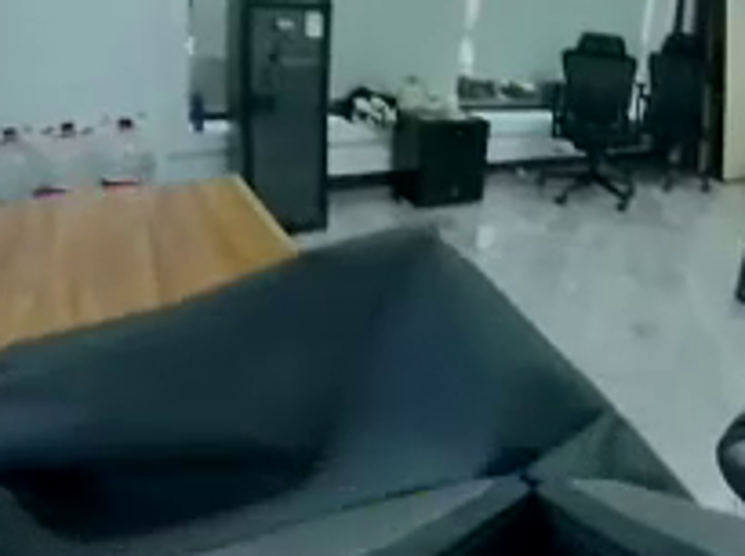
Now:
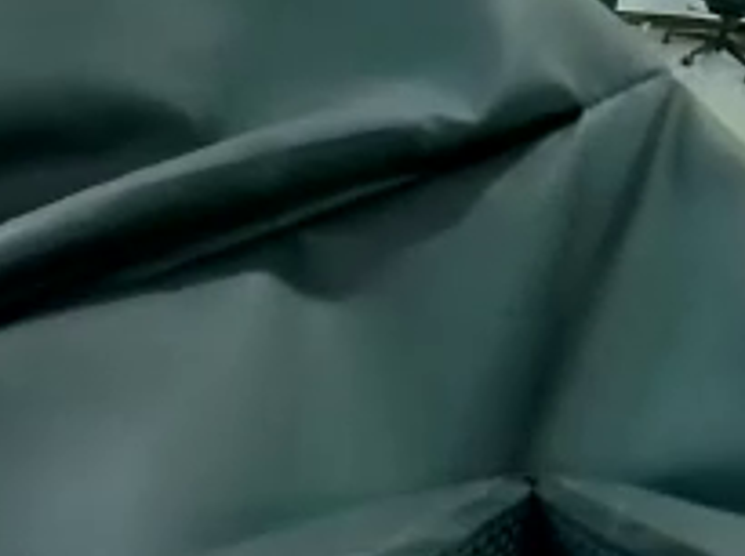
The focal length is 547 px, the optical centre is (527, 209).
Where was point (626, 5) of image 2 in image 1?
[498, 159]
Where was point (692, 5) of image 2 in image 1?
[559, 147]
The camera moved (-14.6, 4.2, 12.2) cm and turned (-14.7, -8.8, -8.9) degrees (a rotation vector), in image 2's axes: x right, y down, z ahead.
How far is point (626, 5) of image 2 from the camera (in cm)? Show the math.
In image 1: (498, 159)
Lens distortion: too large to triangulate
Estimated depth: about 347.7 cm
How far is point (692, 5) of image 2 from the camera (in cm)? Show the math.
In image 1: (559, 147)
Lens distortion: too large to triangulate
Estimated depth: about 363.9 cm
